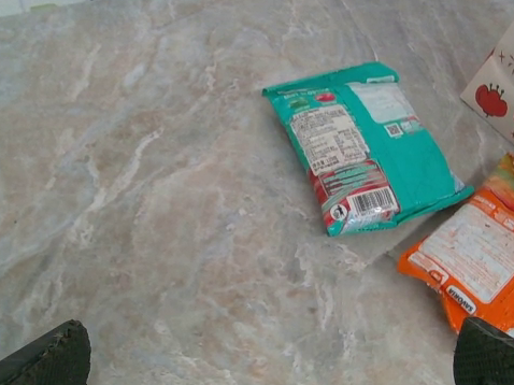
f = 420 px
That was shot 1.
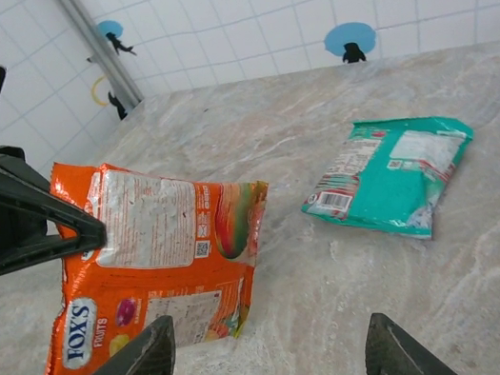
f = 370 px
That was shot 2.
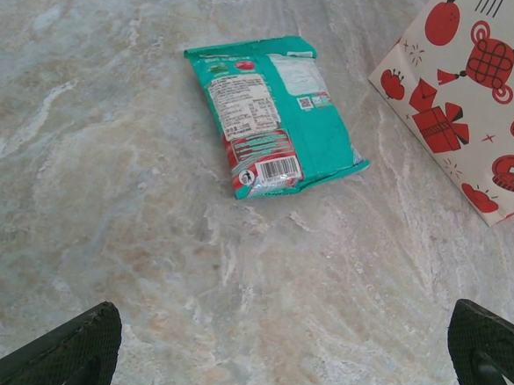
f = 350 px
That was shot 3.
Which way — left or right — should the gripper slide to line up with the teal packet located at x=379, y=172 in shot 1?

right

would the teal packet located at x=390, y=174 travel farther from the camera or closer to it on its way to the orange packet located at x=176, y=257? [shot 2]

closer

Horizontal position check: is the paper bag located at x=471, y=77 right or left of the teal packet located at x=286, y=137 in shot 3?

right

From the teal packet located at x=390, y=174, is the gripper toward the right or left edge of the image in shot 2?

left

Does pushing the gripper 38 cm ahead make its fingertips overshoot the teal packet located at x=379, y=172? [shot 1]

Yes.

